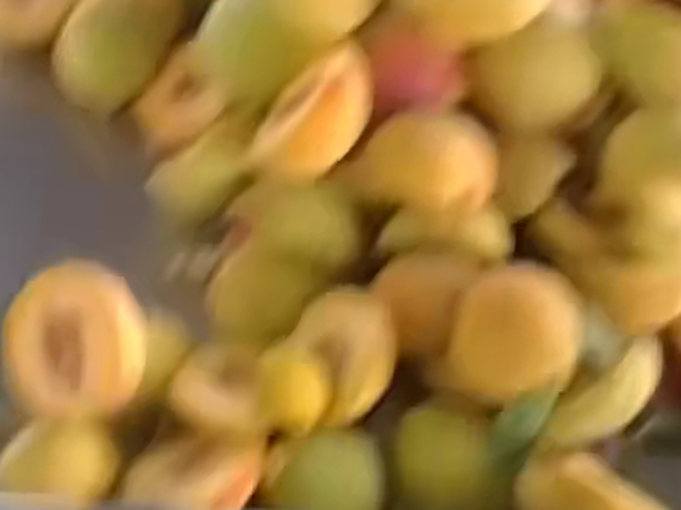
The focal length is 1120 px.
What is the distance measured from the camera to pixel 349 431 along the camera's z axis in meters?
0.49

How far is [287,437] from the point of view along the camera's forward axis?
478mm

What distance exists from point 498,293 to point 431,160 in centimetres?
8.1

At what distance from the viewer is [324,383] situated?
1.593ft

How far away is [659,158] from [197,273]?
0.23 meters

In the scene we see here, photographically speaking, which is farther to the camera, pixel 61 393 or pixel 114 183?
pixel 114 183

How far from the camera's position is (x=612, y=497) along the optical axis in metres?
0.46

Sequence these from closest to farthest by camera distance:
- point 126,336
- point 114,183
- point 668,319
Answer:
point 126,336 → point 668,319 → point 114,183

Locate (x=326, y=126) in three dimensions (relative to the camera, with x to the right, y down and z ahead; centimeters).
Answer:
(-0.7, -5.8, 51.1)

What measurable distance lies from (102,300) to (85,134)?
0.19m

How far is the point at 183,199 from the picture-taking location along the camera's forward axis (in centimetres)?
54.7

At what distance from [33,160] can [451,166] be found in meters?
0.25

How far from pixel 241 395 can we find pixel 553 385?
0.436 feet

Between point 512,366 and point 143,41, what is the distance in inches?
10.96

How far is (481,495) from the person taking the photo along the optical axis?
1.565 feet

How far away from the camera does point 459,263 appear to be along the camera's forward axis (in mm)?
509

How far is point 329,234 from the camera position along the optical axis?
534 millimetres

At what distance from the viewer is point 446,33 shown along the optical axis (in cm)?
54.9

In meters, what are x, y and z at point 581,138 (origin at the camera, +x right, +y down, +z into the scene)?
(0.122, -0.059, 0.580)

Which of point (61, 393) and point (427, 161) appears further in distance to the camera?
point (427, 161)

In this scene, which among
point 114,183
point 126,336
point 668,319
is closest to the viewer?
point 126,336

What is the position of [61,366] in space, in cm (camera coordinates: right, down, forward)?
(-11.9, 4.8, 47.1)

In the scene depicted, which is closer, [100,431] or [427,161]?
[100,431]
